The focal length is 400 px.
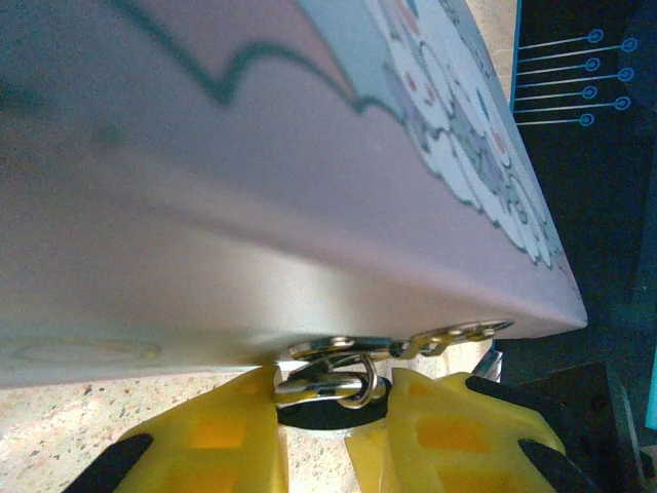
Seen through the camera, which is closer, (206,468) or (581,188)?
(206,468)

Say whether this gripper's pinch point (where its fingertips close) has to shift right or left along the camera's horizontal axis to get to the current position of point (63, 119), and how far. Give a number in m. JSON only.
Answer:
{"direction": "left", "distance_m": 0.019}

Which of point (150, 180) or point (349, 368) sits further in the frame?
point (349, 368)

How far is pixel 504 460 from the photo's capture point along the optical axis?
5.8 cm

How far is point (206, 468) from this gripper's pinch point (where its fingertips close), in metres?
0.041

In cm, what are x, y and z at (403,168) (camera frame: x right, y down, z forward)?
(1.0, -1.1, 5.5)

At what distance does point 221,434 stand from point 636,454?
0.148m

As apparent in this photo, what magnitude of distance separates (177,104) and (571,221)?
66.3 cm

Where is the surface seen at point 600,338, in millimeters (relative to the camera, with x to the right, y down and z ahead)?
(395, 134, 575)

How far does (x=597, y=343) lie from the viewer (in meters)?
0.578

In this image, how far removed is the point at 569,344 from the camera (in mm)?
599

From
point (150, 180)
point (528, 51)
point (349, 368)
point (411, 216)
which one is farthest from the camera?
point (528, 51)

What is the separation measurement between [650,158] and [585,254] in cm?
14.7

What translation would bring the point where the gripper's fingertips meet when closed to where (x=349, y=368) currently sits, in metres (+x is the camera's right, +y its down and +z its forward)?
(0.004, -0.006, -0.001)

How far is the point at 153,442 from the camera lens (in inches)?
2.41

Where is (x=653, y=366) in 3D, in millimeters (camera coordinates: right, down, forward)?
(445, 164, 541)

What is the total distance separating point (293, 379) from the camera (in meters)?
0.085

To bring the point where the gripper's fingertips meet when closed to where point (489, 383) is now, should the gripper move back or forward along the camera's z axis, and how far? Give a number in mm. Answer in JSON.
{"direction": "forward", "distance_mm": 44}

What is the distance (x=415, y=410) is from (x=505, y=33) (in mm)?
561

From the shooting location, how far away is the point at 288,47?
4.3 cm

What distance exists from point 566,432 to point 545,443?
0.085 m

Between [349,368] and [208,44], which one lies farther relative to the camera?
[349,368]

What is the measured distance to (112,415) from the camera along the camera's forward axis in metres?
0.135

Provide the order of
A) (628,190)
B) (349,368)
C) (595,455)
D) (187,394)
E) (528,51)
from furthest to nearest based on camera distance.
(528,51)
(628,190)
(187,394)
(595,455)
(349,368)

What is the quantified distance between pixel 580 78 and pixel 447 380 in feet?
1.956

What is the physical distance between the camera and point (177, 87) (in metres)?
0.032

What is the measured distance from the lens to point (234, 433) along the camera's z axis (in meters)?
0.065
